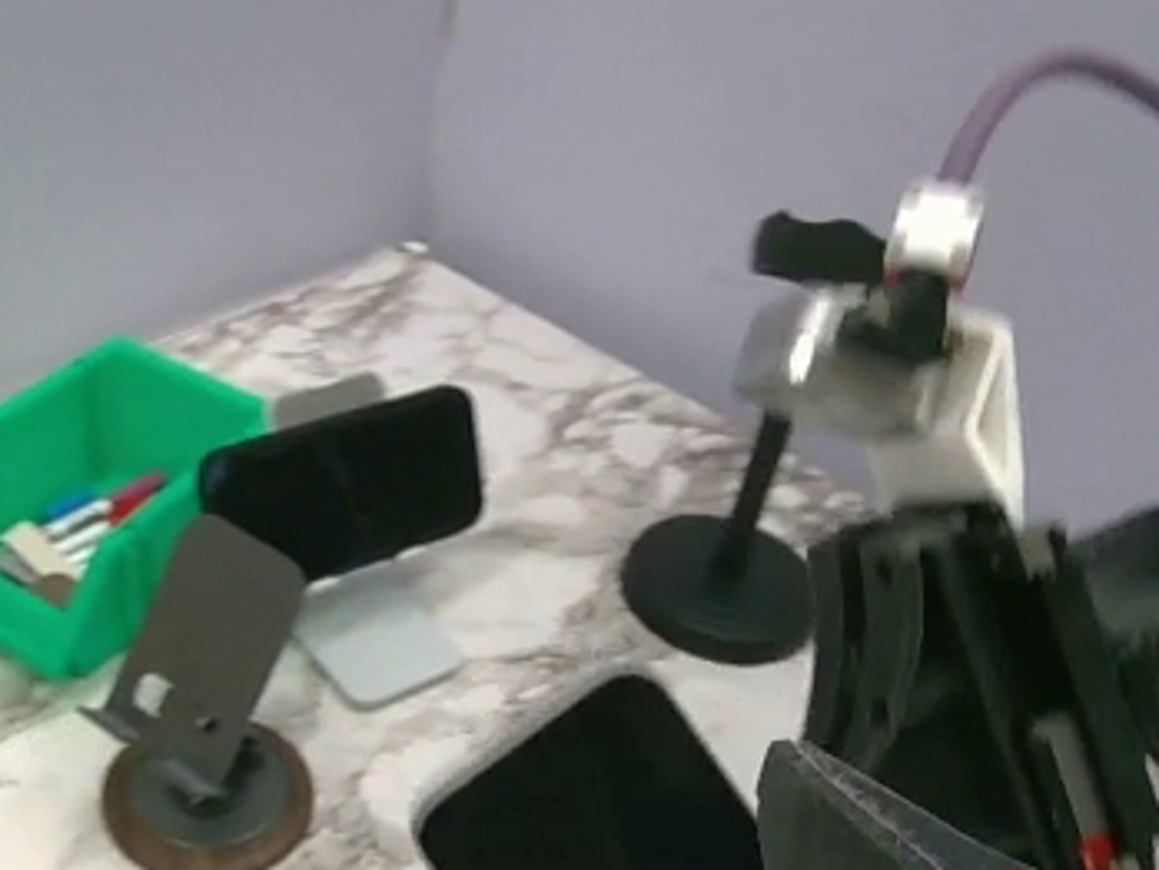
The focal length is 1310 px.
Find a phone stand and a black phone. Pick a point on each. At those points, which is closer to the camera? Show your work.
Phone stand: pixel (207, 795), depth ≈ 51.4 cm
Black phone: pixel (356, 486), depth ≈ 62.3 cm
Depths: 51.4 < 62.3
Answer: phone stand
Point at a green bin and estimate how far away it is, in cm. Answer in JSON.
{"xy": [127, 413], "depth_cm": 72.1}
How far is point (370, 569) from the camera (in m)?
0.706
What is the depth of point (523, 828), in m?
0.311
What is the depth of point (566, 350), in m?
0.916
